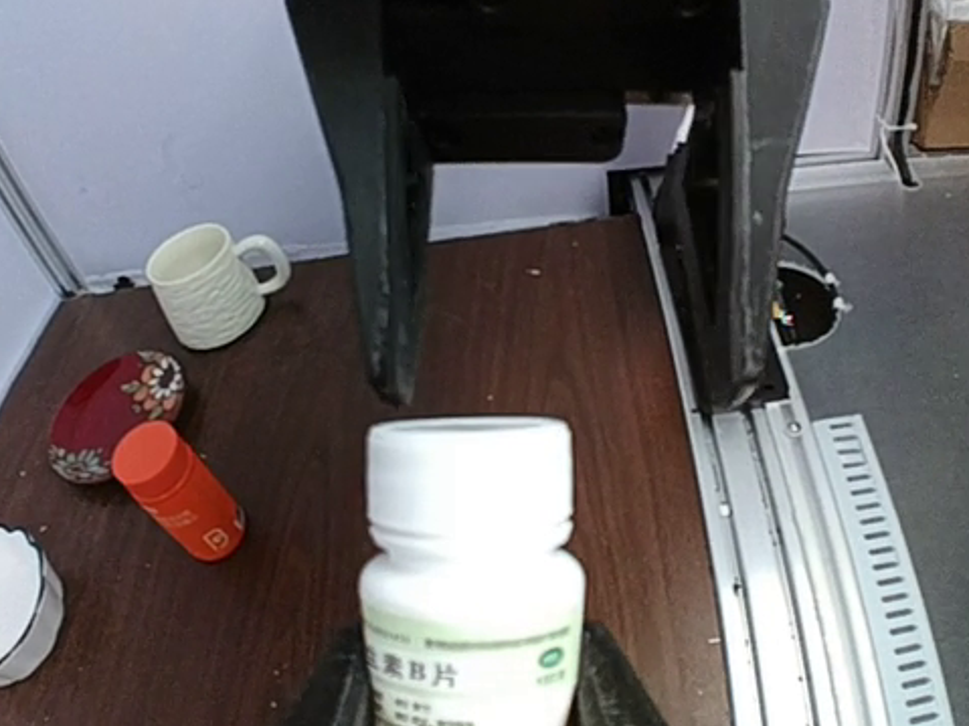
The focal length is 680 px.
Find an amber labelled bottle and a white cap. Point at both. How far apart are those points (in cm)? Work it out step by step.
Amber labelled bottle: at (156, 466), depth ≈ 39.2 cm
White cap: at (458, 480), depth ≈ 7.3 cm
Difference across the image ≈ 21.1 cm
Depth difference = 39.2 - 7.3 = 31.9 cm
Distance = √(difference across the image² + depth difference²) = √(21.1² + 31.9²) = 38.2 cm
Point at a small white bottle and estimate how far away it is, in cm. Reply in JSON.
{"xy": [472, 591], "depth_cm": 7.0}
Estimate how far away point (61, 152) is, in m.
0.696
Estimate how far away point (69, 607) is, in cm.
43.9
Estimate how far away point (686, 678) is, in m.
0.334
